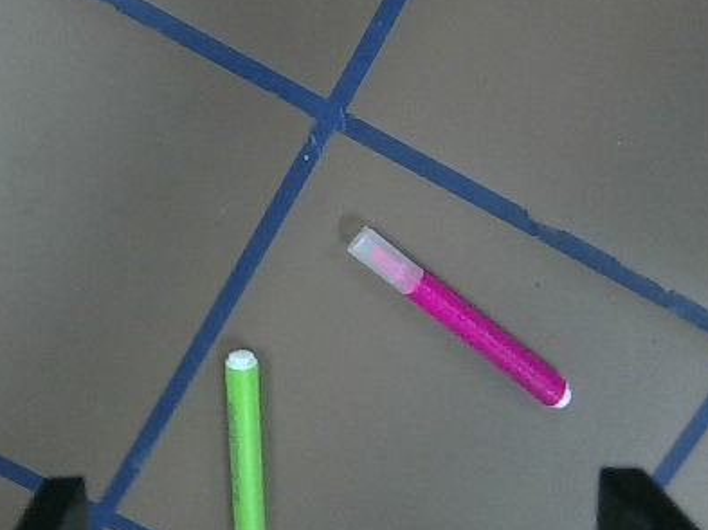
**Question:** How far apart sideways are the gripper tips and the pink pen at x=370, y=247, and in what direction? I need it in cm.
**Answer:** Right by 3.2 cm.

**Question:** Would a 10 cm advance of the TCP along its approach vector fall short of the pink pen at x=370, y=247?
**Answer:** Yes.

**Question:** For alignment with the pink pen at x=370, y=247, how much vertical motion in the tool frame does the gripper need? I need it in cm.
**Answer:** Up by 0.3 cm.

